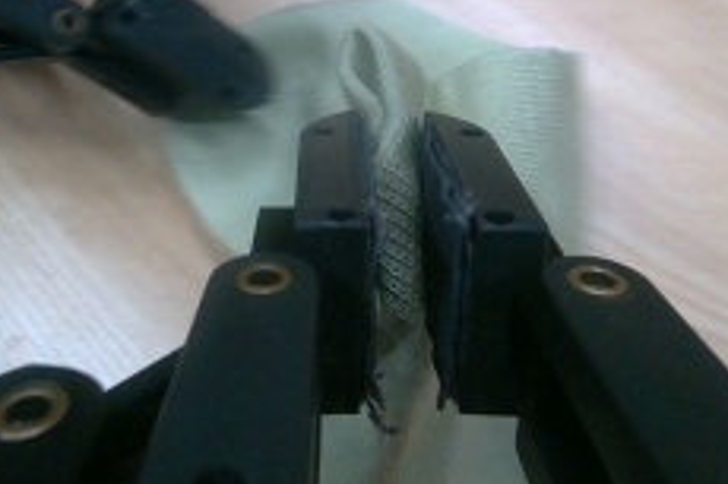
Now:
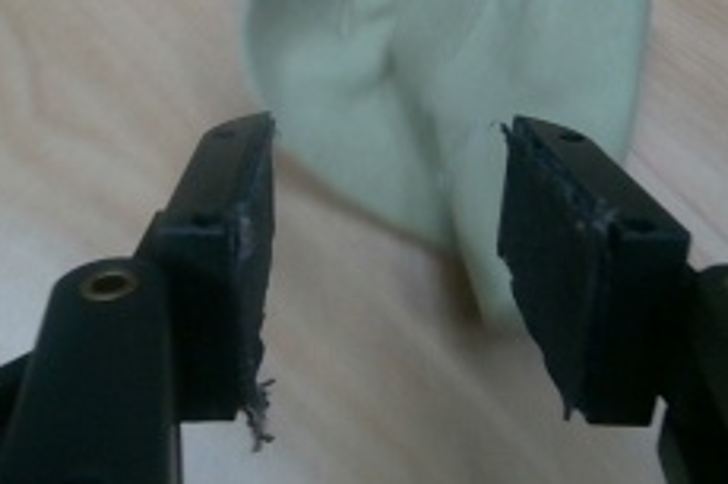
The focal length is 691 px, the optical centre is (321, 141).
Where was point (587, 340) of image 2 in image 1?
on the gripper
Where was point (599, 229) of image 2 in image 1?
on the gripper
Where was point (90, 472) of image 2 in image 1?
on the gripper
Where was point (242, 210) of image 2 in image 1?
on the gripper
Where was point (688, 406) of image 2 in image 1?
on the gripper
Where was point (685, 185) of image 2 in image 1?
out of view
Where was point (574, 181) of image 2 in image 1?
on the gripper
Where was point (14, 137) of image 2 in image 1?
out of view
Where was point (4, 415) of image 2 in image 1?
on the gripper
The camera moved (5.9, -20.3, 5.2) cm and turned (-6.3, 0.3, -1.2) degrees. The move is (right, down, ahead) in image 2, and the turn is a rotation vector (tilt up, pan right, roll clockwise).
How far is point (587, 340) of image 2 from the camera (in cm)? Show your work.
In image 1: it moves with the camera, so can't triangulate
Depth by eye ≈ 7.7 cm
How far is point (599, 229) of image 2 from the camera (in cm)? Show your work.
In image 1: it moves with the camera, so can't triangulate
Depth by eye ≈ 7.5 cm
